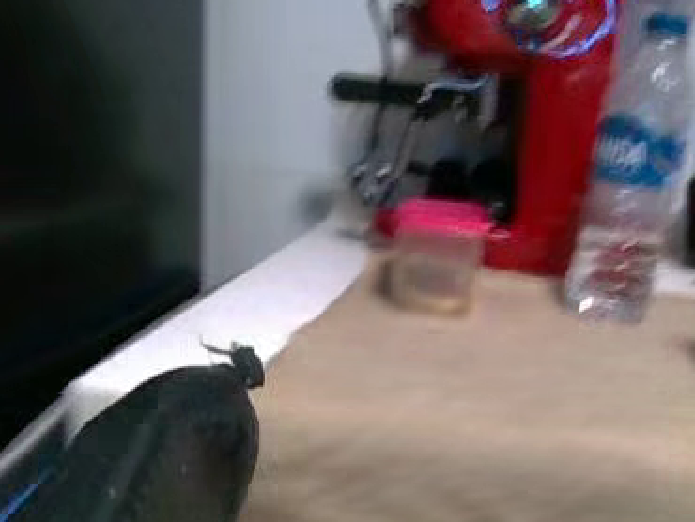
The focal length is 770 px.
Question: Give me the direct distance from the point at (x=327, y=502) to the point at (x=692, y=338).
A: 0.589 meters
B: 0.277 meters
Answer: B

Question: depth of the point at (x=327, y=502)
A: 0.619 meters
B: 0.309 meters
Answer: B

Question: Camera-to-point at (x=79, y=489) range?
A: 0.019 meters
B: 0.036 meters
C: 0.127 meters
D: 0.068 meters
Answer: D

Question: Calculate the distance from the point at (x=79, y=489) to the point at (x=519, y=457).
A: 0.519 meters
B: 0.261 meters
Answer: B

